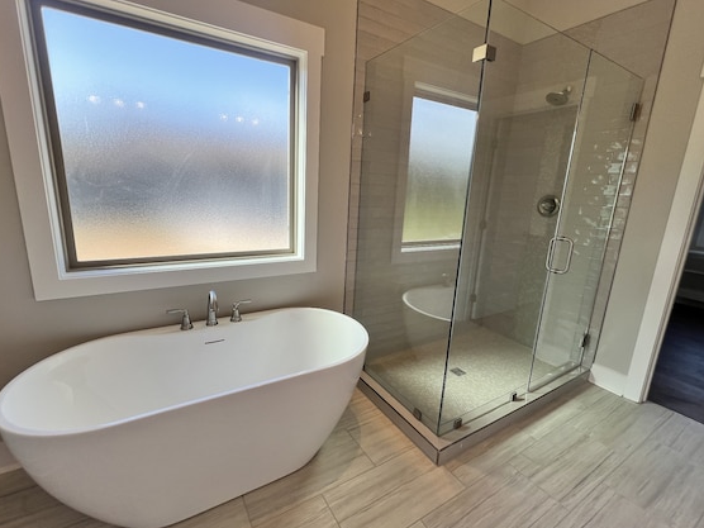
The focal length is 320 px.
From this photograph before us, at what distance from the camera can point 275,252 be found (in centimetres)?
205

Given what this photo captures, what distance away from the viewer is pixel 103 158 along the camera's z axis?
1.52 m

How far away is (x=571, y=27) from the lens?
2.39 m

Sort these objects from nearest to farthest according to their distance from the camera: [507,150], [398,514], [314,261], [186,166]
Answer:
[398,514] → [186,166] → [314,261] → [507,150]

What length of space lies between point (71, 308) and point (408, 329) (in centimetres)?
201

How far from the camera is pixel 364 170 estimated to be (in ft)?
7.01

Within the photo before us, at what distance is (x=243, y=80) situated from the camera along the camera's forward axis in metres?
1.78

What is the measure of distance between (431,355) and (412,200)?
111 cm

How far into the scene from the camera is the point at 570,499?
1.45 metres

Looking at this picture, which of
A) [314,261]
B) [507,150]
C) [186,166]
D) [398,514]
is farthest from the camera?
[507,150]

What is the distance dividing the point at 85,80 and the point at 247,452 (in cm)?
181

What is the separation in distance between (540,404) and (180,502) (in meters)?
2.09

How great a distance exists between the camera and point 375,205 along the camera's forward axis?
223 centimetres

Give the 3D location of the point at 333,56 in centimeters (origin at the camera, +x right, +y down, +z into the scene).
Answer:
(-11, -123, 186)

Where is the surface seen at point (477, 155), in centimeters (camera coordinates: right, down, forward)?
(80, -69, 200)

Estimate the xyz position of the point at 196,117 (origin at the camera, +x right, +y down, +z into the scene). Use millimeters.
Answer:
(-834, -791, 1697)

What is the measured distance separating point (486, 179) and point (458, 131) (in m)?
0.58

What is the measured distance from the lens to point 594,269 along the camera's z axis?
2.38 metres

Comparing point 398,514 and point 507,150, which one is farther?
point 507,150

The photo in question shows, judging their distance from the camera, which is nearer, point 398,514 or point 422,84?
point 398,514

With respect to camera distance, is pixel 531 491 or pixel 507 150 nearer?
pixel 531 491

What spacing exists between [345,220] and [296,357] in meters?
0.93

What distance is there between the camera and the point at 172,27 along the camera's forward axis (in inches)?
61.1
